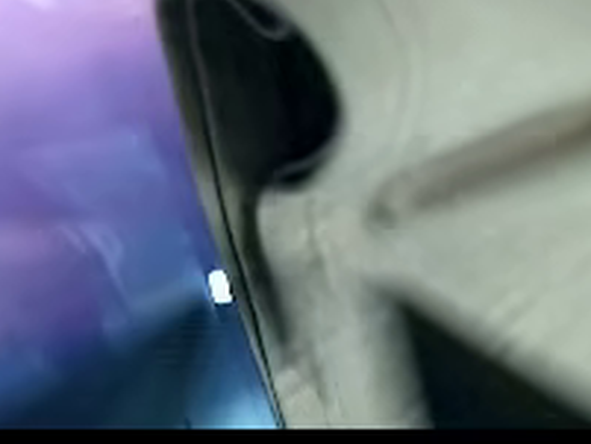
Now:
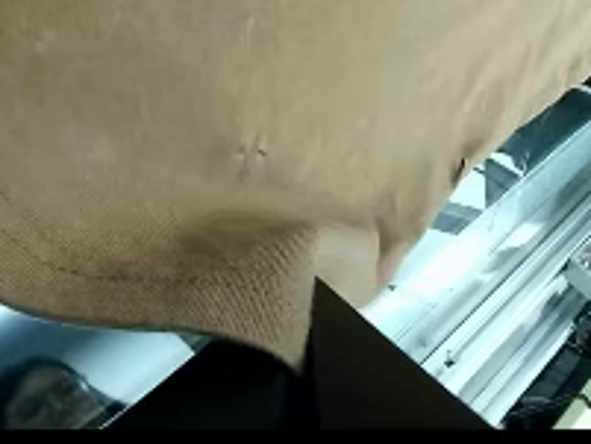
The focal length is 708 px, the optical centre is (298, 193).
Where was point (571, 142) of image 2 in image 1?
out of view
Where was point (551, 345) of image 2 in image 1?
out of view
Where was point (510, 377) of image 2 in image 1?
out of view
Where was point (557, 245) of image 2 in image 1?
out of view
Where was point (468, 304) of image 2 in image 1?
out of view
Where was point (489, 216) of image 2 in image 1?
out of view
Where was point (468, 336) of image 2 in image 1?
out of view
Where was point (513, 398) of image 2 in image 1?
out of view
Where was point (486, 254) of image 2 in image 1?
out of view
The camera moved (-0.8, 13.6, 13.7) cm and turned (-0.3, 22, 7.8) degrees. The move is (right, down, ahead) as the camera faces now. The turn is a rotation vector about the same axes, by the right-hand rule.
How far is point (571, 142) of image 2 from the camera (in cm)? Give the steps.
In image 1: out of view, so can't triangulate
Depth ≈ 42.4 cm
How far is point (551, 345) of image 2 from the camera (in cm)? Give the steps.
In image 1: out of view, so can't triangulate
Depth ≈ 58.3 cm
